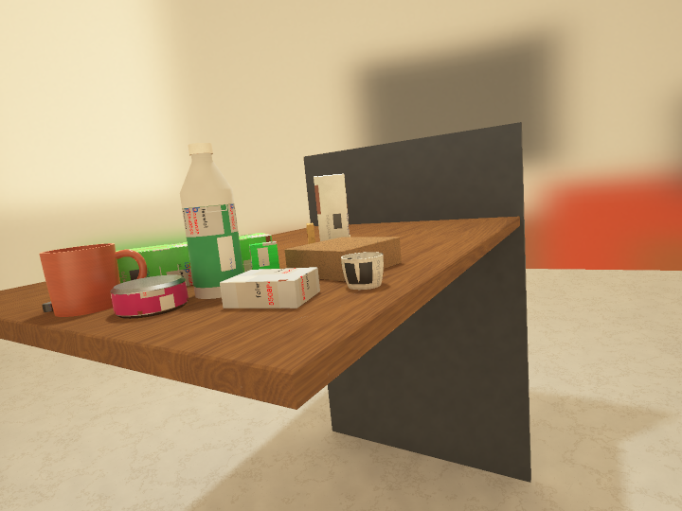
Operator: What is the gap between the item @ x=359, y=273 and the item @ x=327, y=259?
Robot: About 14 mm
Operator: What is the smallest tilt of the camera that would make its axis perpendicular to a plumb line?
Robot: About 9 degrees
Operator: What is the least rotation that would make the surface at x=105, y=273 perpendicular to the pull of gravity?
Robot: About 88 degrees
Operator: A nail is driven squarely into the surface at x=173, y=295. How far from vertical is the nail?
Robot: About 90 degrees
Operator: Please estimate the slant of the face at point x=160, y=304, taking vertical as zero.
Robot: About 0 degrees
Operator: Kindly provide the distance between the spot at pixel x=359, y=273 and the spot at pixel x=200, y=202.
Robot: About 220 mm
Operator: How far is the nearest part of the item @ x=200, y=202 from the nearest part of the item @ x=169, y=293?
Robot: About 14 mm
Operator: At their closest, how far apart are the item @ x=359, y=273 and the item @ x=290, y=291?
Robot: About 31 mm
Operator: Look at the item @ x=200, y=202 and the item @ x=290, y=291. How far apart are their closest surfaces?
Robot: About 22 mm
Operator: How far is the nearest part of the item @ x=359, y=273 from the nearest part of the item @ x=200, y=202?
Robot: About 142 mm
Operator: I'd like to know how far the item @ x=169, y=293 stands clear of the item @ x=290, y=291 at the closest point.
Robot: About 60 mm
